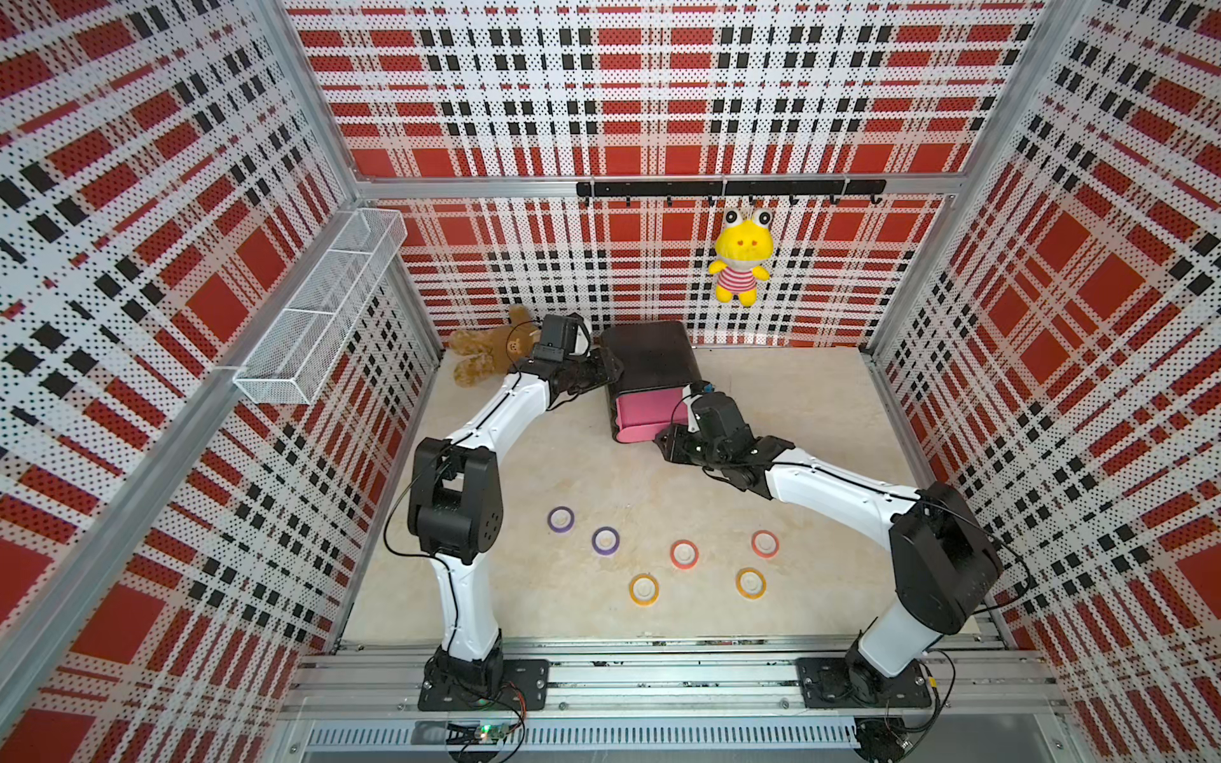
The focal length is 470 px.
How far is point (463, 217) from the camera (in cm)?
98.2
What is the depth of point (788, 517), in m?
0.944
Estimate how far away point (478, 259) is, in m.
1.072
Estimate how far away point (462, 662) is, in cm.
64.1
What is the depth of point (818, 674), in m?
0.752
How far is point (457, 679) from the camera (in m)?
0.658
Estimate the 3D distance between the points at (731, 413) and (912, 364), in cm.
70.9
